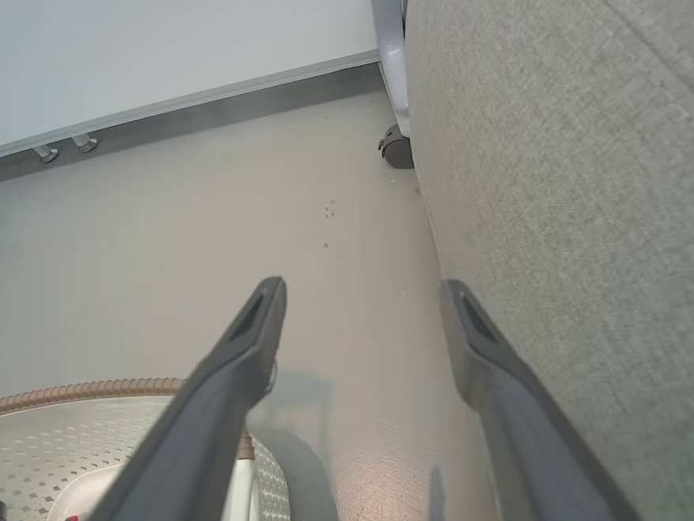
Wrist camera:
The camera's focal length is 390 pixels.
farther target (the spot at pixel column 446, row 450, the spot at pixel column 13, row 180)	The spot at pixel column 13, row 180.
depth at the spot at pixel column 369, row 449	358 mm.
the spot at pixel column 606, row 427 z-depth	104 mm.
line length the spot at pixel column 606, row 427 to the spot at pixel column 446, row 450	272 mm.
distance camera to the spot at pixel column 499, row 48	160 mm.
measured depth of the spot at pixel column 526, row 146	138 mm.
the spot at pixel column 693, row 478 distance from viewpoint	81 mm.
